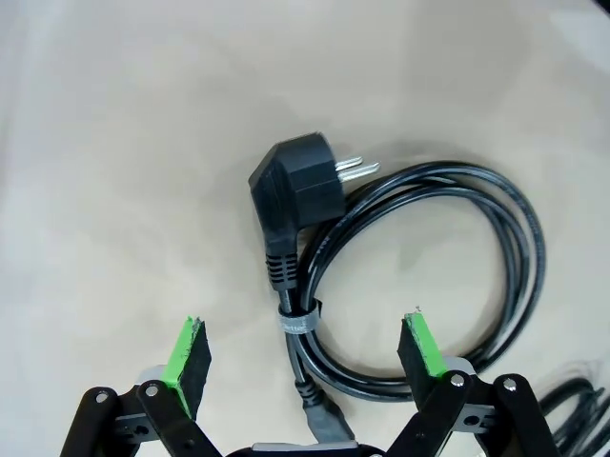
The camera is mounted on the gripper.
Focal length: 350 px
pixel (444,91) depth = 6 inches
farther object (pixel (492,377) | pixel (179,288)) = Pixel (492,377)
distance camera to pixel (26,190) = 6 inches
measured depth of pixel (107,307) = 7 inches
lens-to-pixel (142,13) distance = 5 inches
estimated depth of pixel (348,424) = 9 inches
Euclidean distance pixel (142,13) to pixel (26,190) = 4 inches
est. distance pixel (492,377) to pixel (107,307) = 10 inches
